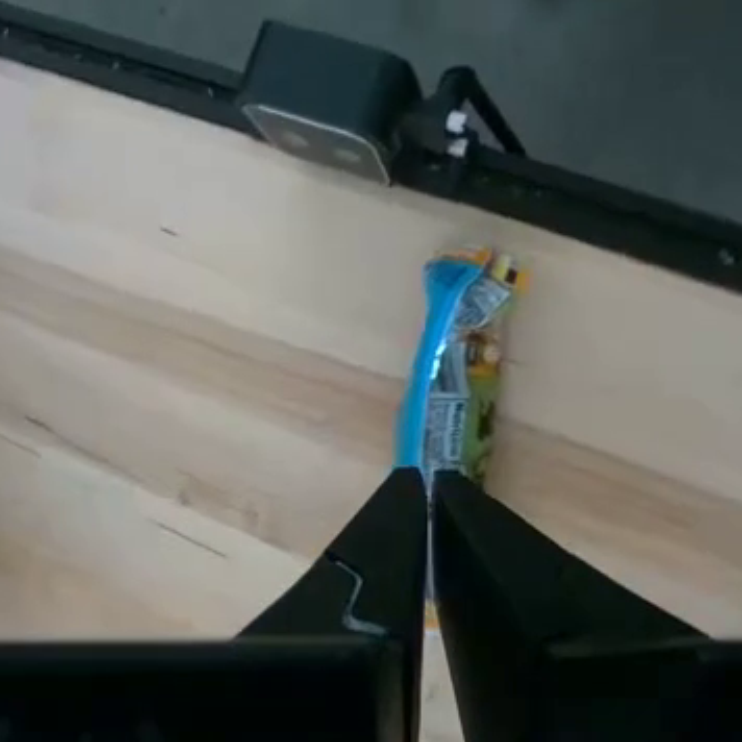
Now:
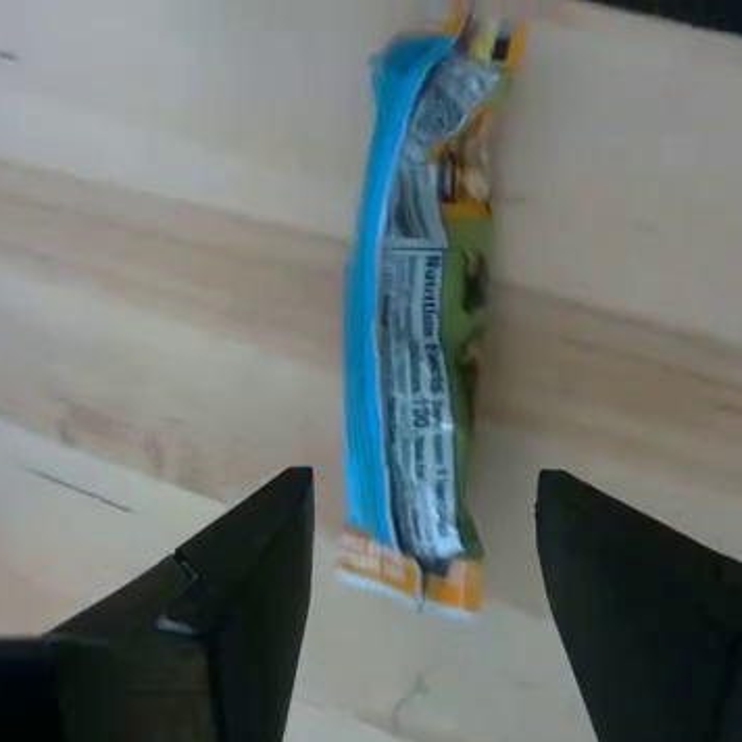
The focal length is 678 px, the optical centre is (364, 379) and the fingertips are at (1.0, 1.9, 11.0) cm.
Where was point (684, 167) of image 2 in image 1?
[633, 353]
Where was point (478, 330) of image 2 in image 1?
[487, 451]
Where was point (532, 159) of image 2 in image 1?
[533, 338]
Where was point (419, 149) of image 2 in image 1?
[455, 334]
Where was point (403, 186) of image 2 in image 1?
[443, 358]
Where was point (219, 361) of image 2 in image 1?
[304, 455]
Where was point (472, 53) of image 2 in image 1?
[493, 276]
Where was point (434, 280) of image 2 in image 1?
[459, 418]
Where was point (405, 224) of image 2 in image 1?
[443, 382]
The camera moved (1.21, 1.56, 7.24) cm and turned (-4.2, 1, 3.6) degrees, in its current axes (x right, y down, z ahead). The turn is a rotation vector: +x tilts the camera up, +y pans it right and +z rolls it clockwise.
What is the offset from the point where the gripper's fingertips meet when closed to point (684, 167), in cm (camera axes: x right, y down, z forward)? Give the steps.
Match in image 1: (633, 353)
Lens distortion: small
With the camera's turn undone = (633, 353) rotated by (4.2, -1, -3.6) degrees = (617, 287)
Parallax in y = 287 - 167 = 120 px
Pixels from centre = 287 - 379 = -92 px
Depth = (focal length * move down - pixels from centre * move ahead) / parallax = (678 * 1.56 - (-92) * 7.24) / 120 = (1057.68 - (-666.08)) / 120 = 1723.76 / 120 = 14.4 cm
Right of the camera = (x - centre x) * depth / focal length = (684 - 364) * 14.4 / 678 = 6.8 cm
Down from the camera = (y - centre y) * depth / focal length = (167 - 379) * 14.4 / 678 = -4.5 cm
Offset = (right, down, depth) - fingertips = (6.8, -4.5, 14.4) - (1.0, 1.9, 11.0) = (5.8, -6.4, 3.4) cm
Would closing now pinch that exact spot? no
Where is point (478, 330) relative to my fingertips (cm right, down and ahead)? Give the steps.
Match in image 1: (487, 451)
Lens distortion: small
With the camera's turn undone = (487, 451) rotated by (4.2, -1, -3.6) degrees = (477, 394)
Parallax in y = 394 - 330 = 64 px
Pixels from centre = 394 - 379 = 15 px
Depth = (focal length * move down - pixels from centre * move ahead) / parallax = (678 * 1.56 - 15 * 7.24) / 64 = (1057.68 - 108.6) / 64 = 949.08 / 64 = 14.8 cm
Right of the camera = (x - centre x) * depth / focal length = (478 - 364) * 14.8 / 678 = 2.5 cm
Down from the camera = (y - centre y) * depth / focal length = (330 - 379) * 14.8 / 678 = -1.1 cm
Offset = (right, down, depth) - fingertips = (2.5, -1.1, 14.8) - (1.0, 1.9, 11.0) = (1.5, -3.0, 3.8) cm
Would closing now pinch that exact spot? no
